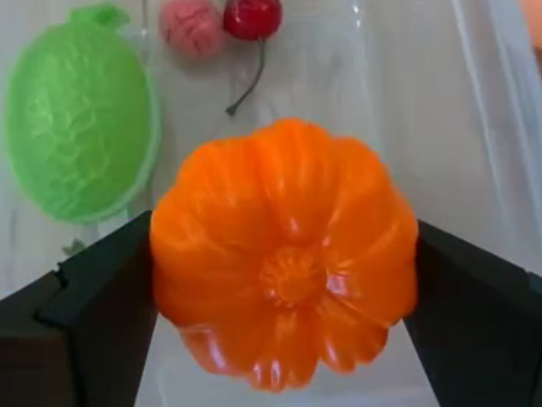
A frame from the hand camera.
**Which vertical edge of the picture, left or right, is furthest from the green ball seen at 79,115?**
right

**Moving the center of a region of interest from the green ball seen at 79,115 over to the orange ribbed ball seen at 282,253, is the horizontal move to the left or right?**
right

**By the rule that equal-sized things look smaller with distance, which of two equal-sized objects at these positions would seem largest, the dark-red cherry seen at 252,13 or the orange ribbed ball seen at 282,253?**
the orange ribbed ball

